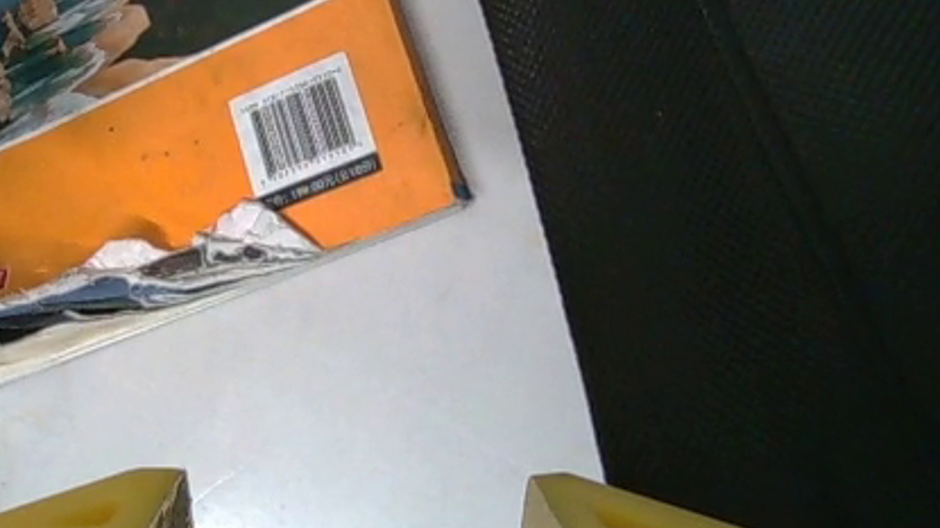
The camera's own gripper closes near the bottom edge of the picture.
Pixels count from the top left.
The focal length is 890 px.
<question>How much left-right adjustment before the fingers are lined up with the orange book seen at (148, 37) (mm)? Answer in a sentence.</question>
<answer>Relative to the jaws, the side-to-side position of the orange book seen at (148, 37) is 59mm to the left.</answer>
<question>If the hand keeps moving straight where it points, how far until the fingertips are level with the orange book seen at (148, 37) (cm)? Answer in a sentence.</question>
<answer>Depth-wise, along the approach, the orange book seen at (148, 37) lies in front of the fingers by 17.7cm.</answer>
